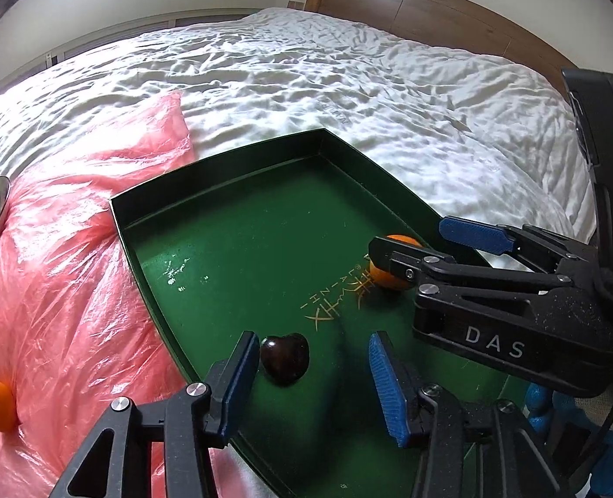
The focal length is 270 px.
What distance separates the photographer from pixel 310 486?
0.100 meters

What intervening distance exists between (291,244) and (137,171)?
155 mm

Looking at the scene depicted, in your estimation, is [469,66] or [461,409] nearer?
[461,409]

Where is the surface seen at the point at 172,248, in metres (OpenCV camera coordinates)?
(-0.097, -0.002, 0.178)

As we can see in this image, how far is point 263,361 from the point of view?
130mm

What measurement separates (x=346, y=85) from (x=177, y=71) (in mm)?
332

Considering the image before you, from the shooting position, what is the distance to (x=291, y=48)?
626 mm

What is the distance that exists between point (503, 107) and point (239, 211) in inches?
28.56

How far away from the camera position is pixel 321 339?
158 millimetres

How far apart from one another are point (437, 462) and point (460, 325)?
0.145 feet

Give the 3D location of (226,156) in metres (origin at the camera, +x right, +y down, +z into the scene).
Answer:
(-0.068, -0.080, 0.212)

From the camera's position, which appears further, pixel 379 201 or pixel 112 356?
pixel 379 201

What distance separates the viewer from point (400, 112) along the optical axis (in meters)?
0.439

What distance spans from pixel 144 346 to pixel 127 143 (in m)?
0.205

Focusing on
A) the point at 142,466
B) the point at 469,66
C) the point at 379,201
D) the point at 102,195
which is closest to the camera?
the point at 142,466

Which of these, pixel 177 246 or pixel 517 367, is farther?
pixel 177 246

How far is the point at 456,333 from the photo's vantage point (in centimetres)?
7.4

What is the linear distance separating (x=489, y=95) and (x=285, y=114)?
613 millimetres

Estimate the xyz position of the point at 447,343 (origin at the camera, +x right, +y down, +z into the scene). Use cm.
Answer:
(4.7, 3.1, 7.7)

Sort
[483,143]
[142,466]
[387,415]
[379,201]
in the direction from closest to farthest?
[142,466]
[387,415]
[379,201]
[483,143]

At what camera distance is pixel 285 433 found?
11.9 centimetres

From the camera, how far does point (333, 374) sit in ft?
0.477

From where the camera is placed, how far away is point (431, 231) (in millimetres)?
220
